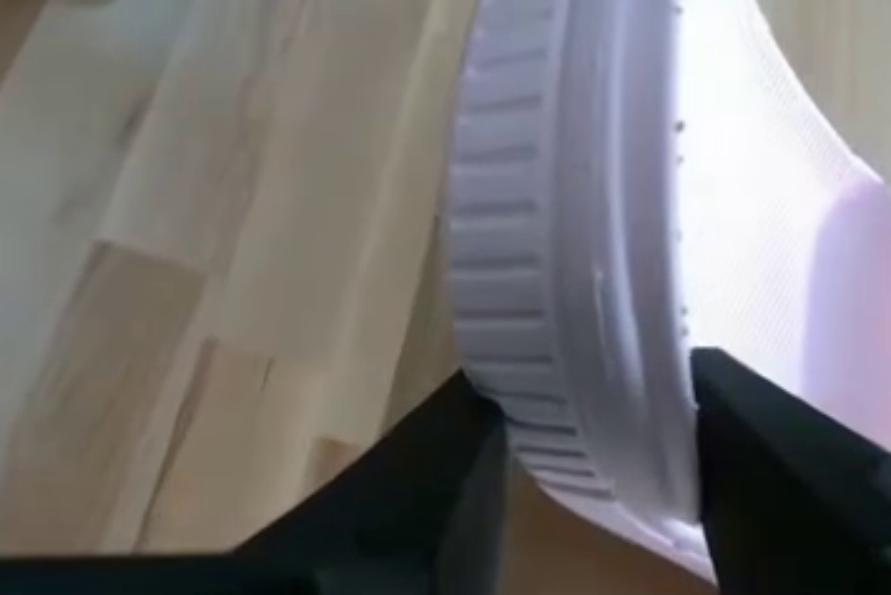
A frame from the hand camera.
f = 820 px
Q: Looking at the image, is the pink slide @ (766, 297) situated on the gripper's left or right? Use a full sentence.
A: To bring the tool in line with the pink slide @ (766, 297), nudge it right.
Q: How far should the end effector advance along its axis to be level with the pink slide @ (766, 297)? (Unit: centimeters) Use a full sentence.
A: Measured along the approach axis, the fingertips are short of the pink slide @ (766, 297) by 4.5 cm.
